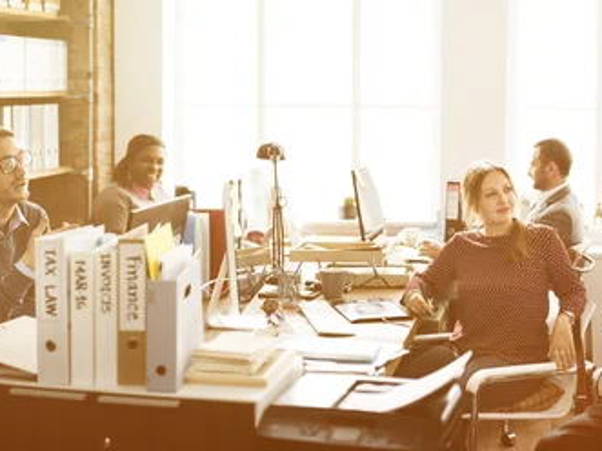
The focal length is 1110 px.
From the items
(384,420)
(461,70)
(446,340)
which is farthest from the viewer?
(461,70)

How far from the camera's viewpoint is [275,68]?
22.4 feet

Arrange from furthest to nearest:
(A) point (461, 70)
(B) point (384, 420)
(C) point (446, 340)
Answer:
(A) point (461, 70), (C) point (446, 340), (B) point (384, 420)

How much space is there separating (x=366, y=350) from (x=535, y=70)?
389 cm

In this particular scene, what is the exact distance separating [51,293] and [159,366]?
30cm

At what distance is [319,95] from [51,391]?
4529 mm

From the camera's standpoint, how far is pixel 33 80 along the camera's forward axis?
5.97 meters

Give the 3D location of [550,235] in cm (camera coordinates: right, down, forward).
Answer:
(90, 4, 398)

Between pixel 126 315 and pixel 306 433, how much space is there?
0.49m

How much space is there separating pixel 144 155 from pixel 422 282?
2205mm

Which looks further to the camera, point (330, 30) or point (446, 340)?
point (330, 30)

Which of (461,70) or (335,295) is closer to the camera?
(335,295)

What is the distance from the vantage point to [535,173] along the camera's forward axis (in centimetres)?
554

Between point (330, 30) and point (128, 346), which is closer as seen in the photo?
point (128, 346)

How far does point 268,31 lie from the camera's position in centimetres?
683

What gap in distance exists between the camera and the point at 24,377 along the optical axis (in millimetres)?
2564

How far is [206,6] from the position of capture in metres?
6.90

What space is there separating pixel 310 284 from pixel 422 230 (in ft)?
6.30

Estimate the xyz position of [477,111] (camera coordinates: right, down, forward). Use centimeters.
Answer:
(103, -67, 643)

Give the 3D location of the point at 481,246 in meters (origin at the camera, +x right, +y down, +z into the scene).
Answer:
(0.66, 0.08, 4.02)

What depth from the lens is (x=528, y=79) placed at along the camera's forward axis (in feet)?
21.9

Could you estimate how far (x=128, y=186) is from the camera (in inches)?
230

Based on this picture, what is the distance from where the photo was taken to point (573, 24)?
664cm
